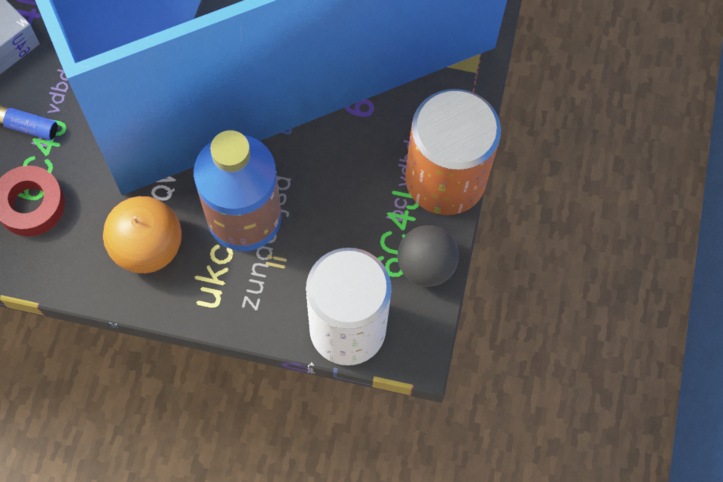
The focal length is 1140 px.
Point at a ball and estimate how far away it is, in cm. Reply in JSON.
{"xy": [428, 255], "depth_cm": 96.2}
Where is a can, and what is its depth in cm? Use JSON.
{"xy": [348, 305], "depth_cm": 87.2}
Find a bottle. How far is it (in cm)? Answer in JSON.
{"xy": [239, 190], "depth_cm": 91.2}
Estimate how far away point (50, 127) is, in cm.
103.5
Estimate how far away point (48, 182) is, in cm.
101.5
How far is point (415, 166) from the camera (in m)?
0.97
